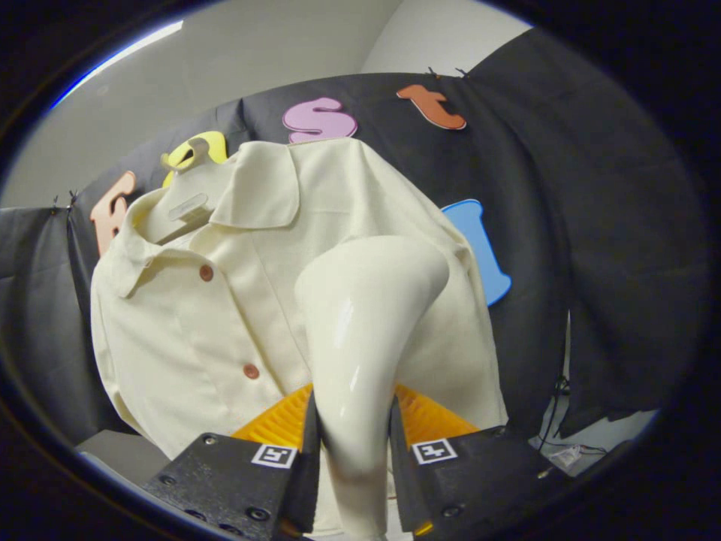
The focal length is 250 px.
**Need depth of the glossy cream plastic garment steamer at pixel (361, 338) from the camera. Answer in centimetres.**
10.8cm

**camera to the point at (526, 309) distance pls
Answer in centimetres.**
53.9cm

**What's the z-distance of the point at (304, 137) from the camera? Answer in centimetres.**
56.1cm

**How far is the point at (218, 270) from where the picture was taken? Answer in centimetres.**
17.8cm

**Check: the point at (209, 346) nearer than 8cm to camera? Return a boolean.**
false

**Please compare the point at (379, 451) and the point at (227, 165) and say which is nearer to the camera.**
the point at (379, 451)

